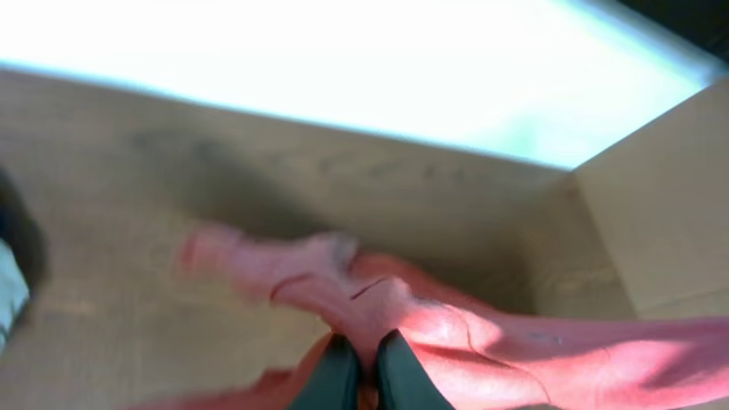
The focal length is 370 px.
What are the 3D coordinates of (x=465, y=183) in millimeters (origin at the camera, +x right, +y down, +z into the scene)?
(223, -49, 841)

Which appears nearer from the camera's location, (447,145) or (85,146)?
(85,146)

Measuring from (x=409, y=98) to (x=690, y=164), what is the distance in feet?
2.206

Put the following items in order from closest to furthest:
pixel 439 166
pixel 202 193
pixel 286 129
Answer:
pixel 202 193, pixel 286 129, pixel 439 166

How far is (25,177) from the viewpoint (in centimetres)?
46.2

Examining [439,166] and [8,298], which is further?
[439,166]

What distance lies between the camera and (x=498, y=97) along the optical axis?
747 mm

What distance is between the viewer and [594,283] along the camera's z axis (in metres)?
0.886

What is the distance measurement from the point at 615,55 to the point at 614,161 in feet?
1.229

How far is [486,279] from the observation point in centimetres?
73.4

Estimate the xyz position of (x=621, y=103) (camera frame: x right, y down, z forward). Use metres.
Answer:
(0.576, -0.233, 0.830)

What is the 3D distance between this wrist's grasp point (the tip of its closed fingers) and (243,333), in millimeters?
451

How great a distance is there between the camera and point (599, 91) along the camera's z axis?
30.75 inches

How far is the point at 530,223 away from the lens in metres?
0.881

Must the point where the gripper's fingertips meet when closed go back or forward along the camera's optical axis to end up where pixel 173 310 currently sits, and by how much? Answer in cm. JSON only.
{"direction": "forward", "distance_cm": 37.2}

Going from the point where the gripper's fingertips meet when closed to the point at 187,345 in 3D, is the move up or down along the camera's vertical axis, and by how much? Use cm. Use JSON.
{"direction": "down", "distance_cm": 14.0}

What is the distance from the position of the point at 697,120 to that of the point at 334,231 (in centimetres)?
85.6

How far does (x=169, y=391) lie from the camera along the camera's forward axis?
0.428 metres

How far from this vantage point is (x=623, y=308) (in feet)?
2.933

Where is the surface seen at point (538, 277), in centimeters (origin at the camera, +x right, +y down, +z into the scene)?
(37.3, 15.7, 80.5)

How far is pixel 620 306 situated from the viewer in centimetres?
88.9

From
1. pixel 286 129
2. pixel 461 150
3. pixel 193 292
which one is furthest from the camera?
pixel 461 150

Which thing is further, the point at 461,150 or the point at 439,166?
the point at 461,150

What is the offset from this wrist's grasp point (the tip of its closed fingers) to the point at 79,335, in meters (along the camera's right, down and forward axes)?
(-0.325, 0.113, 0.319)

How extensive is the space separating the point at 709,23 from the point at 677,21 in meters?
0.072

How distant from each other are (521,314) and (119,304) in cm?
68.0

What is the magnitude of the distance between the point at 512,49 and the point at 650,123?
522mm
